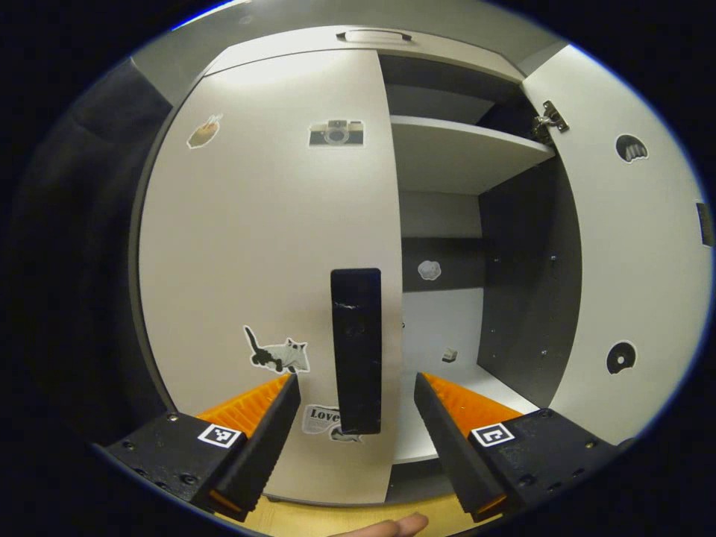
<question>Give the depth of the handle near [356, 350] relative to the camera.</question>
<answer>5.1 in.</answer>
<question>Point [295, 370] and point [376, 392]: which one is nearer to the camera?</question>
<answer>Point [376, 392].</answer>
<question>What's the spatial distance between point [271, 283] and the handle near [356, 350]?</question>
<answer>3.2 in.</answer>
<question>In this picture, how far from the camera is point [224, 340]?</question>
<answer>6.4 in.</answer>
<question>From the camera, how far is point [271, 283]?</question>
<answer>6.4 in.</answer>
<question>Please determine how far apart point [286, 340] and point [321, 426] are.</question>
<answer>4.0 in.</answer>
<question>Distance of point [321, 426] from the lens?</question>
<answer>6.6 in.</answer>
